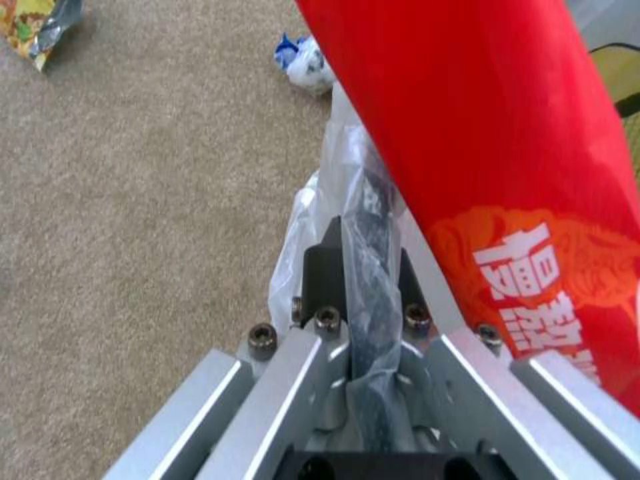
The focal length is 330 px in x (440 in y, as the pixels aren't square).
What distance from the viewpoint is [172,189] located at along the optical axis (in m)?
0.359

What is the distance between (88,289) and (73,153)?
0.122m

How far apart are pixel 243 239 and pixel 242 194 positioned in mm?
41

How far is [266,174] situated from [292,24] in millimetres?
191

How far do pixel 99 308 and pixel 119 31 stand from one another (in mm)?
271

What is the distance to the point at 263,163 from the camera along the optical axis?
38.4cm

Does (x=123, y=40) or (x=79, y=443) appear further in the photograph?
(x=123, y=40)

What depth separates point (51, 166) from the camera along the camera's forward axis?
346 mm

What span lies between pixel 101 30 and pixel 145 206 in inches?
7.95

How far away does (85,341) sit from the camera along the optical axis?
0.303 meters

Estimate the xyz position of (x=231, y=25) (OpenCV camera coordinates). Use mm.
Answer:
(-118, -222, 440)

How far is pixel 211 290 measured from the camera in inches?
13.12

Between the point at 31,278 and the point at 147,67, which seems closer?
the point at 31,278

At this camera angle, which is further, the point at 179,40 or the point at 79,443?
the point at 179,40

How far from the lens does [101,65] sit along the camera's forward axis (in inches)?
15.40

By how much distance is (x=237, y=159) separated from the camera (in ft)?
1.250

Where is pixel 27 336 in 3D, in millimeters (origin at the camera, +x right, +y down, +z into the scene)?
(-270, 65, 298)

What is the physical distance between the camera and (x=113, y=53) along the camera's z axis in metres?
0.398

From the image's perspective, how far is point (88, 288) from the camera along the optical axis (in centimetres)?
31.6

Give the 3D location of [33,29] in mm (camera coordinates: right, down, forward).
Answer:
(-321, -182, 364)

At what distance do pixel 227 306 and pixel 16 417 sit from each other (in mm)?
189
